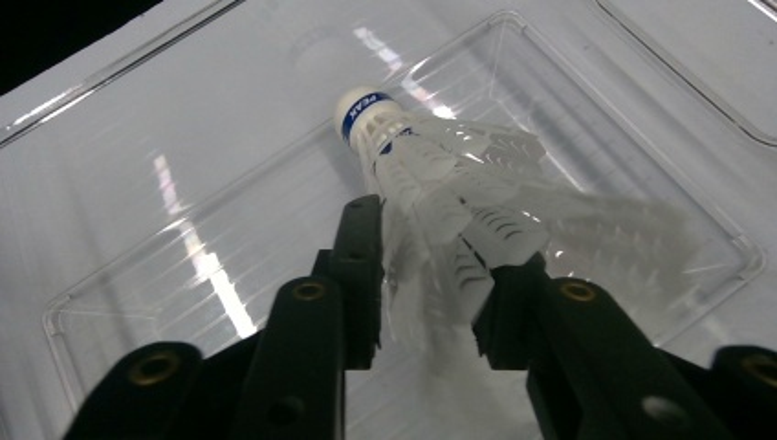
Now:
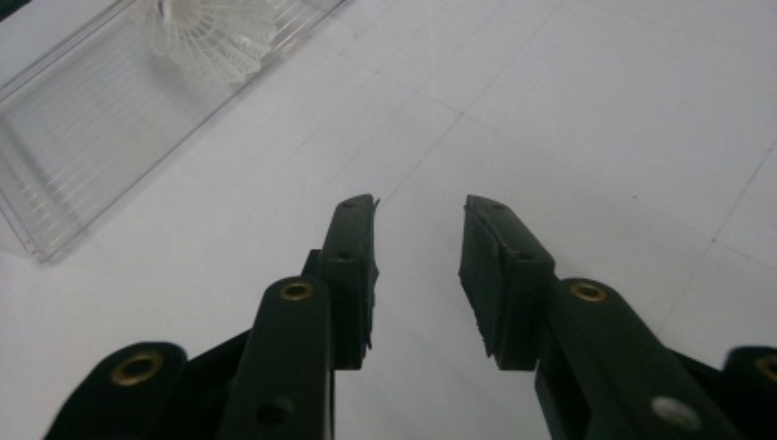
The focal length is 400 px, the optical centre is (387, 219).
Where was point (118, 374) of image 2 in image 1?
on the gripper
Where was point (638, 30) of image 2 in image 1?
out of view
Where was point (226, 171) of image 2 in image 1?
out of view
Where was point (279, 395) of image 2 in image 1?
on the gripper
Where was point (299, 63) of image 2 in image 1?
hidden
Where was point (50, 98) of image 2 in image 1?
[184, 273]
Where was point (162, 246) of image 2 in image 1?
out of view
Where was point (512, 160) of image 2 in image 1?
out of view
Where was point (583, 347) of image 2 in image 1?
on the gripper
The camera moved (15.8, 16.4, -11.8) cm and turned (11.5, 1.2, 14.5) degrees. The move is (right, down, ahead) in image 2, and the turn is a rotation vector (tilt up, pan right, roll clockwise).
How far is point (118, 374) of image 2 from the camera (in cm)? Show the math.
Match in image 1: it moves with the camera, so can't triangulate
Depth by eye ≈ 5.7 cm
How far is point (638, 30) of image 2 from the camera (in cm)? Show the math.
Match in image 1: out of view, so can't triangulate
Depth by eye ≈ 20.9 cm
